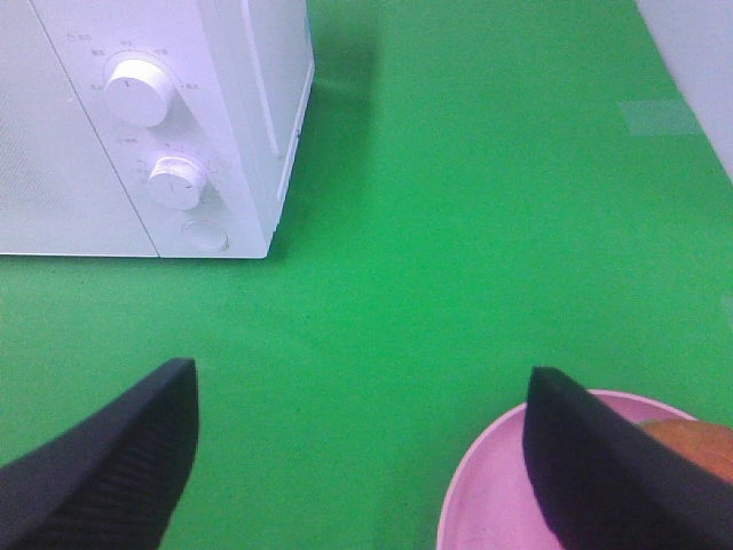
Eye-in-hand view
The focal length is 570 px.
L/R offset to the burger seen at (695, 442) from the tips (millimetres)?
161 mm to the right
Robot, how far are your fingertips from the pink plate seen at (487, 499) (millimetres)?
about 272 mm
Find the depth of the burger seen at (695, 442). Answer in millimetres.
about 279 mm
